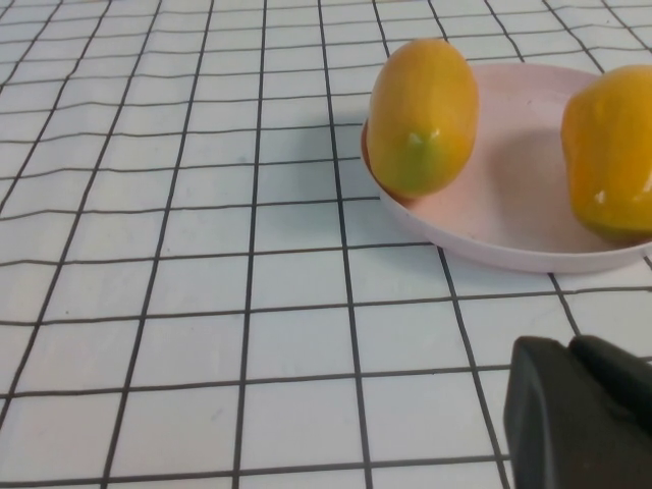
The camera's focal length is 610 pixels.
So which is further, point (438, 44) or point (426, 373)?
Answer:
point (438, 44)
Say whether point (341, 432) is located less than 500 mm from the camera that shot this. Answer yes or no.
Answer:
yes
Give me the range from the camera to point (474, 185).
Answer:
341 mm
Tell me how far into the scene point (202, 399) sits, measured from the camera.
Answer:
254 mm
Compute the norm of the vector from point (302, 211) to point (438, 44).
Answer:
113 mm
Would you say point (53, 191) sits under 800 mm away from the camera? Answer yes or no.
Answer:
yes
Is point (302, 211) nearer than 200 mm to the camera or not? Answer yes or no.
Answer:
no
